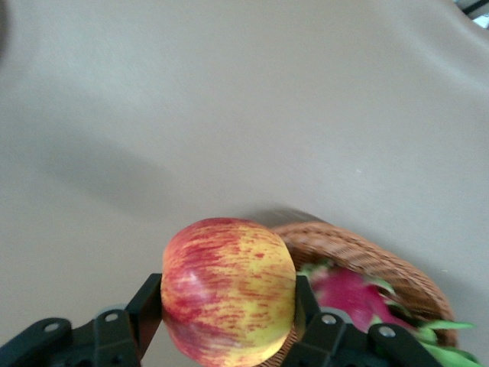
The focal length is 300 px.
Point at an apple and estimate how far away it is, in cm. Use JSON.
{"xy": [228, 279], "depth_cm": 12.2}
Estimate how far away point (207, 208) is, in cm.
41.7
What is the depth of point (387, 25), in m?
0.401
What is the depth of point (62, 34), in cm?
37.6
